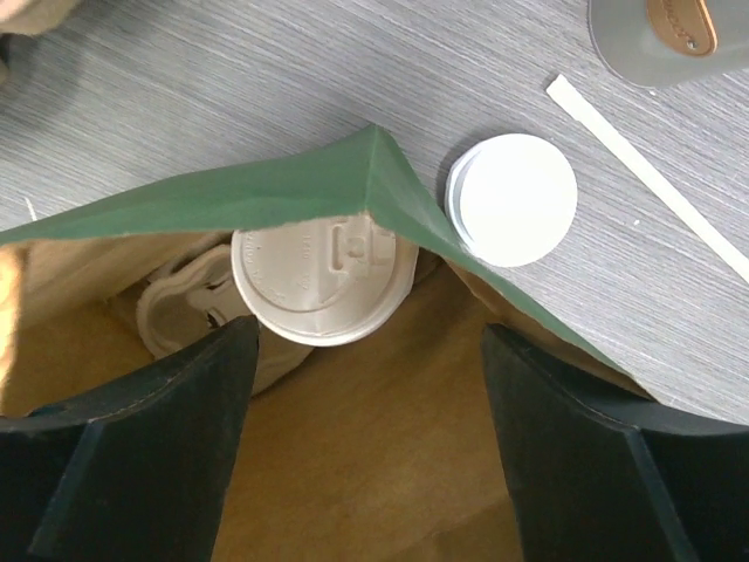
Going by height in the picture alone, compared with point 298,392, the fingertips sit higher.
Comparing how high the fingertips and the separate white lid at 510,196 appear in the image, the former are lower.
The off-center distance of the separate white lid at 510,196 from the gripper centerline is 9.3 centimeters to the right.
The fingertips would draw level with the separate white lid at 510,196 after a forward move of 16.0 centimeters.
